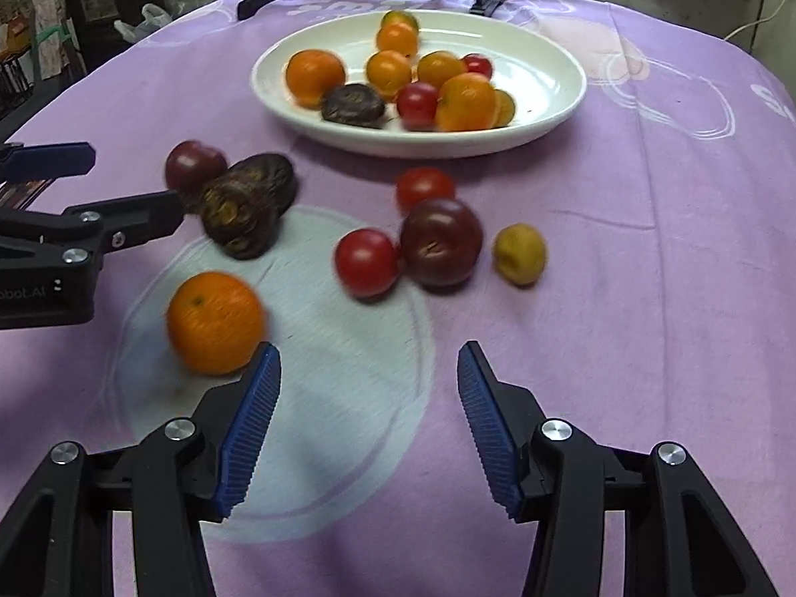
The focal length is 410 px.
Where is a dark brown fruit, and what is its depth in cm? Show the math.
Position in the image: (240, 215)
Endpoints: (220, 176), (259, 255)
Span in the image = sqrt((259 - 220)**2 + (255 - 176)**2) = 88 px
Real span ~ 4.5 cm
Distance from the camera = focal length * real span / span in the image = 410 * 4.5 / 88 = 21.0 cm
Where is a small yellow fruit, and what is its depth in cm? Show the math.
Position in the image: (521, 254)
Endpoints: (500, 274), (540, 234)
Span in the image = sqrt((540 - 500)**2 + (274 - 234)**2) = 57 px
Real span ~ 2.6 cm
Distance from the camera = focal length * real span / span in the image = 410 * 2.6 / 57 = 18.7 cm
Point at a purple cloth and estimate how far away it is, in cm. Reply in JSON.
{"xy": [707, 305], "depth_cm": 16.0}
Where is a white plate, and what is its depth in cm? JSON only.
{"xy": [536, 70], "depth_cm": 30.7}
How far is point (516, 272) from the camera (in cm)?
17.6
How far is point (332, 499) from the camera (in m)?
0.129
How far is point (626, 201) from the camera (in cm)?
21.5
